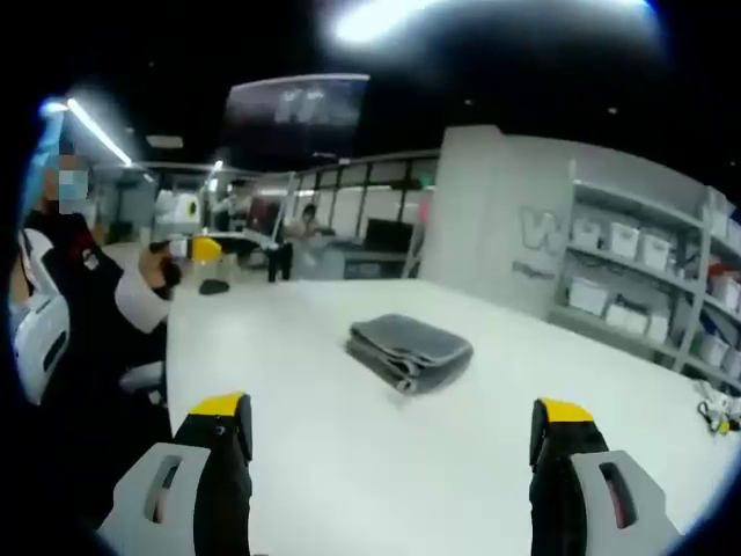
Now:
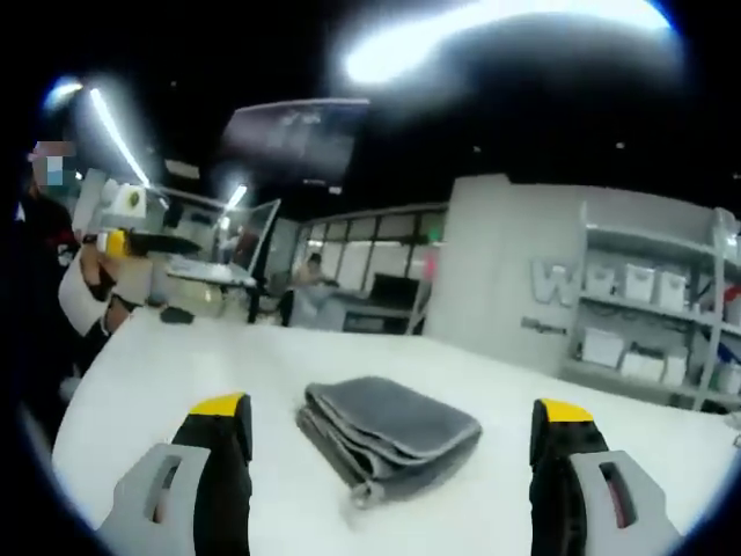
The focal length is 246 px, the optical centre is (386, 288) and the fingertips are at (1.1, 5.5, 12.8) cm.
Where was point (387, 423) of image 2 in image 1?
[412, 342]
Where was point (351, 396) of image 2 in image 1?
[384, 328]
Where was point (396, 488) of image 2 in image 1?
[424, 382]
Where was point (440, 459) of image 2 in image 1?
[448, 364]
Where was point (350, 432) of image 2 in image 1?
[389, 350]
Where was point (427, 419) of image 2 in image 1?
[437, 340]
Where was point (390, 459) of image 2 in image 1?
[418, 363]
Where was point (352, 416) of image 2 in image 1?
[388, 340]
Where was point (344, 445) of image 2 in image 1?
[386, 358]
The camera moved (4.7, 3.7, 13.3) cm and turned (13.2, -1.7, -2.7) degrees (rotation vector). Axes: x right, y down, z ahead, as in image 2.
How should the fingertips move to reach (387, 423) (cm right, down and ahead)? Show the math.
Same point in image 1: (412, 342)
Lens distortion: significant, but it mostly cancels in the depth
Without the rotation = (412, 342) rotated by (-13.2, 1.7, 2.7) degrees = (418, 408)
Shift in x = 418 − 387 = 31 px
Pixels from centre = 418 − 386 = 32 px
Depth = (focal length × move right − pixels from centre × move ahead) / shift = (246 × 4.7 − 32 × 13.3) / 31 = (1156.2 − 425.6) / 31 = 730.6 / 31 = 23.6 cm
Right of the camera ≈ 0.2 cm
Down from the camera ≈ 14.4 cm
Offset = (right, down, depth) − fingertips = (0.2, 14.4, 23.6) − (1.1, 5.5, 12.8) = (-0.9, 8.9, 10.8) cm
Between the fingers? no
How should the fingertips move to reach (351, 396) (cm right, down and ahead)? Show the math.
Same point in image 1: (384, 328)
Lens distortion: too large to triangulate
Depth by eye ≈ 29.2 cm
Right of the camera ≈ -4.5 cm
Down from the camera ≈ 13.9 cm
Offset = (right, down, depth) − fingertips = (-4.5, 13.9, 29.2) − (1.1, 5.5, 12.8) = (-5.6, 8.4, 16.4) cm
Between the fingers? no
